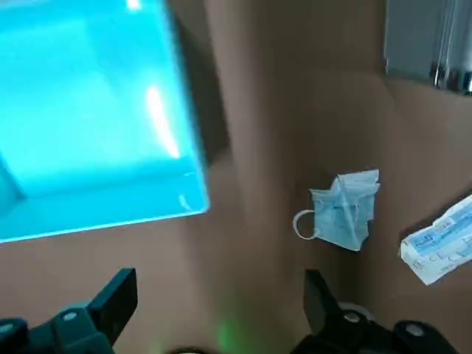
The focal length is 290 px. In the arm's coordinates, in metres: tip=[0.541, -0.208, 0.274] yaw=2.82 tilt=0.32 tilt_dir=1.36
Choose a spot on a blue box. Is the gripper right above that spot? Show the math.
Blue box: pixel (100, 151)
Where the gripper would land: (227, 134)
Offset right in the image ≈ -0.182 m
Offset up in the image ≈ -0.022 m
Image right, in the arm's axes = (cos(yaw), sin(yaw)) = (cos(2.82), sin(2.82)) = (-0.949, 0.316)
Image up, in the arm's axes = (-sin(yaw), cos(yaw)) = (-0.316, -0.949)
Move = offset right × image right + offset up × image up = -0.182 × (-0.949, 0.316) + (-0.022) × (-0.316, -0.949) = (0.180, -0.037) m
Goal = tip + move = (0.541, -0.208) + (0.180, -0.037) = (0.721, -0.245) m
Length of the move = √(0.180² + (-0.037)²) = 0.184 m
Lined up (within 0.02 m)? 0.184 ≥ 0.02, so no
